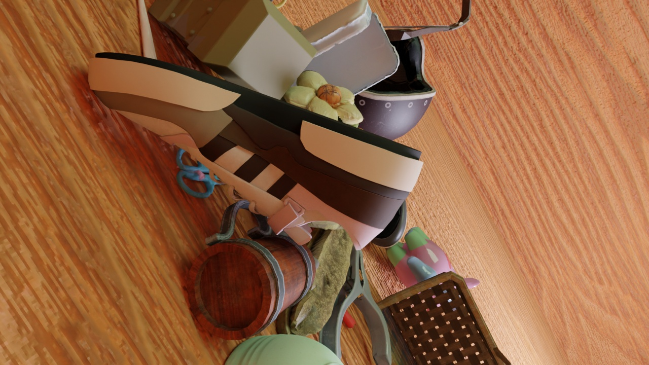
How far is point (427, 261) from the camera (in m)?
0.776
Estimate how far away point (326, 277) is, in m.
0.522
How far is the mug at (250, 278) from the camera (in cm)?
42.8
